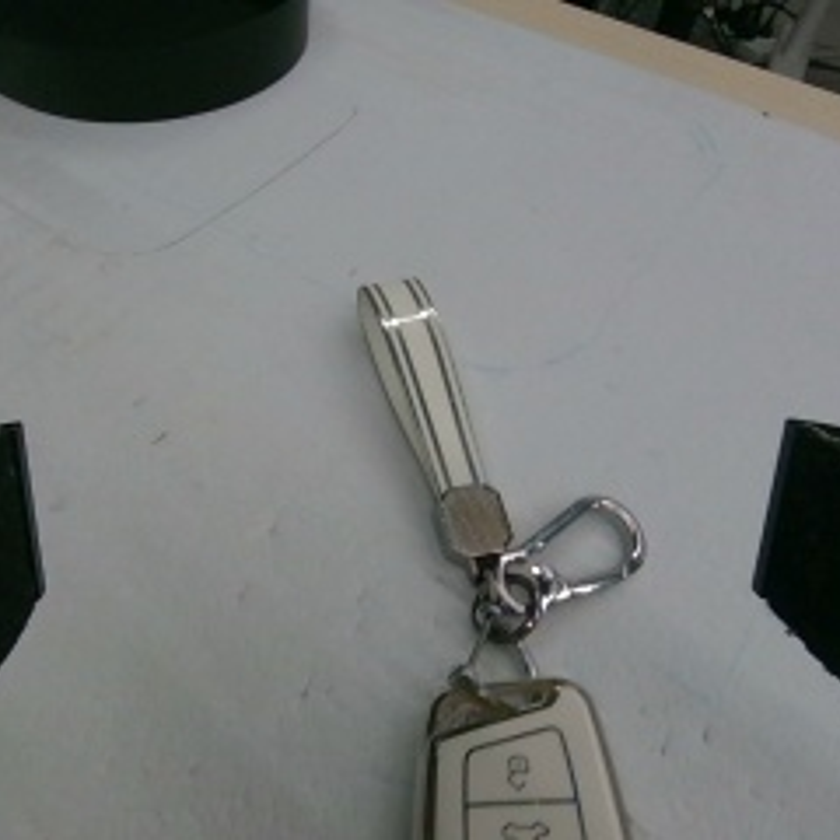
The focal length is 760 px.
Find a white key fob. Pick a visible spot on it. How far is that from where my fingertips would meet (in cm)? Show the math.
Where the fingertips would meet: at (374, 463), depth ≈ 11.2 cm
White key fob: at (512, 778), depth ≈ 14.5 cm
Forward = object depth − fingertip depth = 14.5 − 11.2 = 3.3 cm
Right of the fingertips ≈ 2.9 cm
Down from the fingertips ≈ 6.2 cm
Straight-line distance = √(forward² + right² + down²) = √(3.3² + 2.9² + 6.2²) = 7.6 cm
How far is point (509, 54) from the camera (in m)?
0.344
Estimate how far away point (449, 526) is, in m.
0.186
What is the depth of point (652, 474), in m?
0.205
